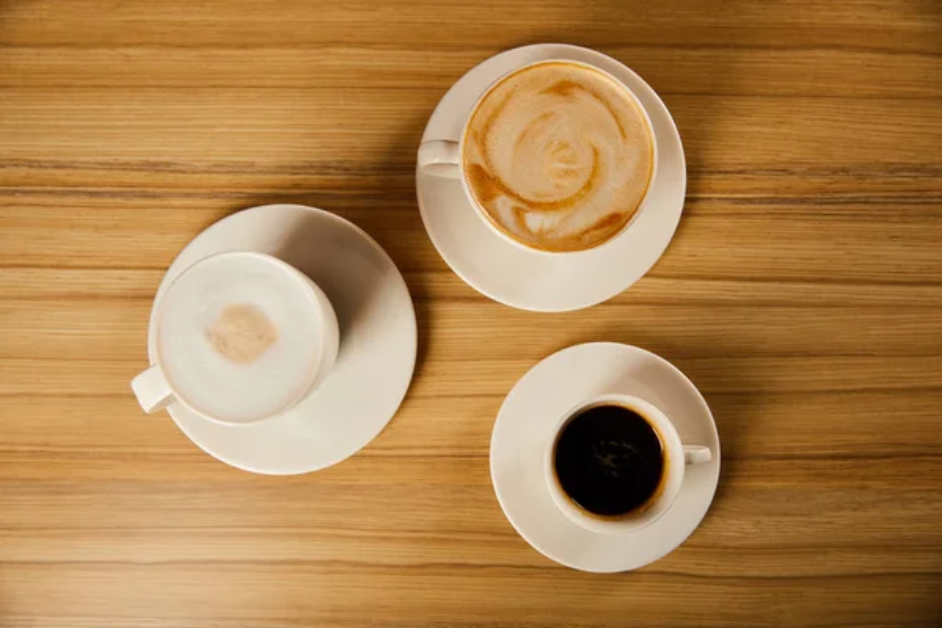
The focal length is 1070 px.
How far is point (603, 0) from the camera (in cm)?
63.5
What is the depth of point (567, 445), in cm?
59.7
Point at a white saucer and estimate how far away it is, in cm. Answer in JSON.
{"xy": [358, 352], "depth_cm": 60.9}
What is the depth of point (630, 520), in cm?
57.9
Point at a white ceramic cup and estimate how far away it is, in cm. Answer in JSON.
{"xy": [454, 160], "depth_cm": 56.9}
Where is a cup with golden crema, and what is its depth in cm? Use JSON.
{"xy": [551, 157], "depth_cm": 57.8}
